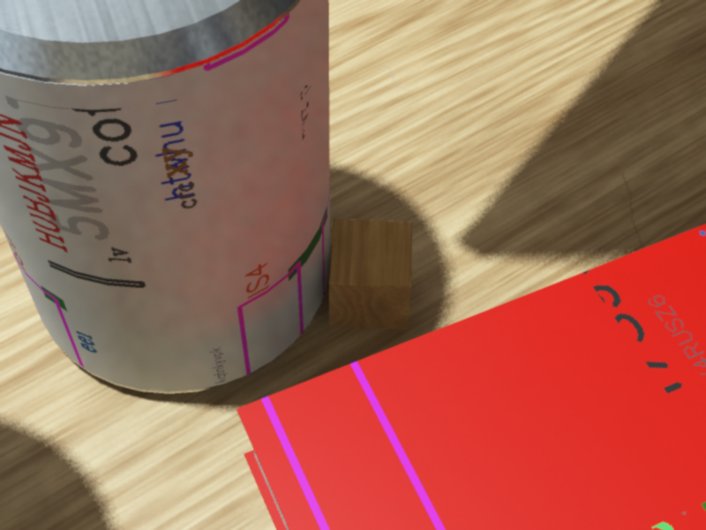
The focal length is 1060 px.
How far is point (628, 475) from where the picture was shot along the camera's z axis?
8.48 inches

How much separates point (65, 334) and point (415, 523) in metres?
0.090

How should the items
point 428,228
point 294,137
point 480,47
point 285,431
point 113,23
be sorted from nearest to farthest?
point 113,23 → point 294,137 → point 285,431 → point 428,228 → point 480,47

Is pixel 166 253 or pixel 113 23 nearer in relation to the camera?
pixel 113 23

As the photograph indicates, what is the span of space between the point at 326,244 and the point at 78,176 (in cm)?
7.9

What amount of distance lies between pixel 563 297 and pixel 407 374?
4.1 centimetres

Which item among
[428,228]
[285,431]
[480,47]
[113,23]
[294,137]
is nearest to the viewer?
[113,23]

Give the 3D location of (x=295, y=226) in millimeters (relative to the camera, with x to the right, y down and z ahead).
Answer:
(-12, -8, 219)

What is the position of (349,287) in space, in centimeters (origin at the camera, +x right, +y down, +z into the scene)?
(-0.1, 0.5, 24.7)

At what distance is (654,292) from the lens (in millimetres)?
241

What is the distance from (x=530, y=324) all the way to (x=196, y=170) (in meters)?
0.089

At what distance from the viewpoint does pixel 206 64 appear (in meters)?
0.166

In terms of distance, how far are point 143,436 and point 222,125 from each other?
95mm

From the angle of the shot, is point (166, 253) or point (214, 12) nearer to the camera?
point (214, 12)

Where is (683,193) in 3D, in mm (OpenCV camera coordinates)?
(90, -19, 287)

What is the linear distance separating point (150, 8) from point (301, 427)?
0.310ft

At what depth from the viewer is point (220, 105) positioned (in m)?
0.175

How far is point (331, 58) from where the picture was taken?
1.033 feet

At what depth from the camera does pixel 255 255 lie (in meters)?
0.214

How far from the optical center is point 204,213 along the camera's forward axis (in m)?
0.194

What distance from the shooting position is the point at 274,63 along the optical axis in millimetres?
177

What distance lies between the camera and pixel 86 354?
0.240 m
